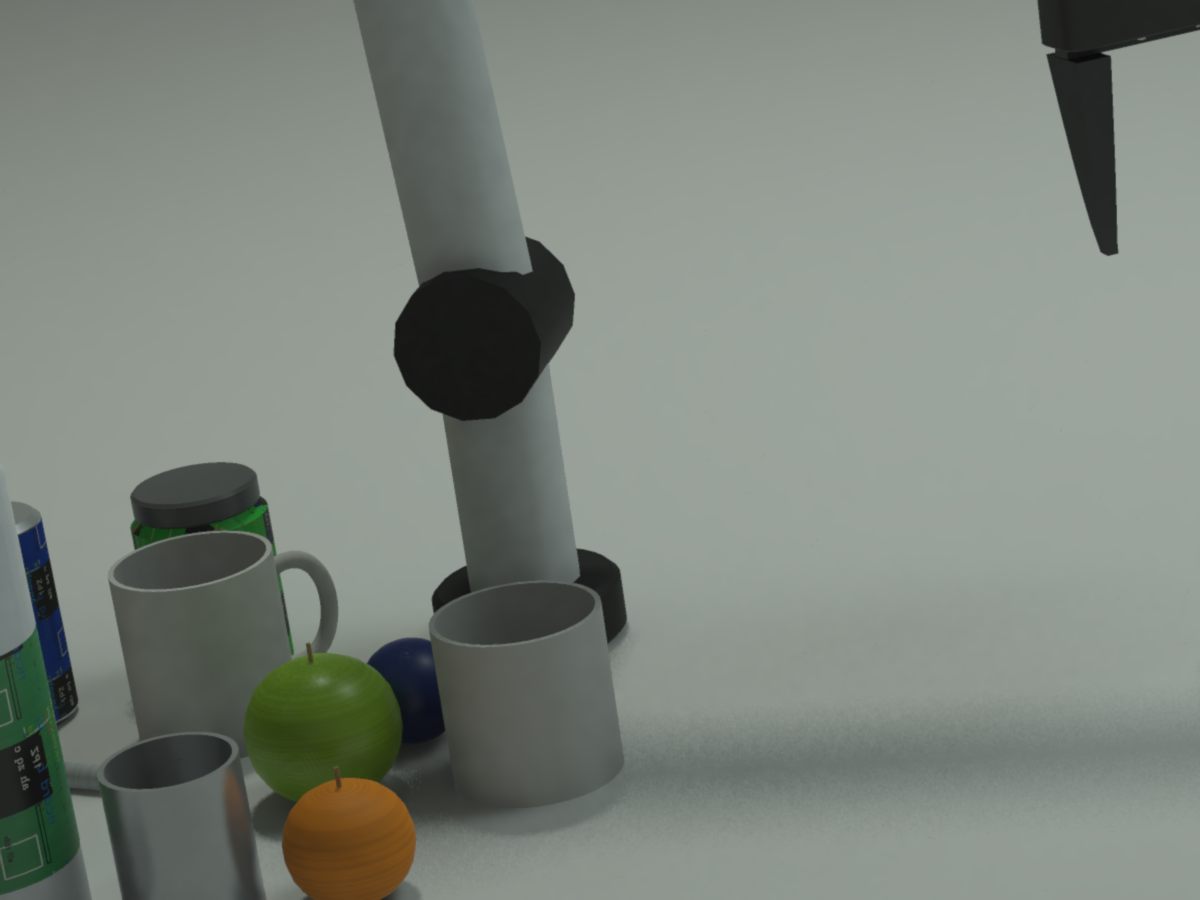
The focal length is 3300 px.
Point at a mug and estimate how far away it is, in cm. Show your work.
Position in the image: (527, 693)
Opposite edges: (442, 707), (612, 681)
Span in the image = sqrt((612 - 442)**2 + (707 - 681)**2) = 172 px
Real span ~ 8.8 cm
Distance = focal length * real span / span in the image = 3300 * 8.8 / 172 = 168.8 cm
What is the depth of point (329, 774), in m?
1.68
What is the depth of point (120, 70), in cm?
373.7
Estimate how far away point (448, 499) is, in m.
2.15
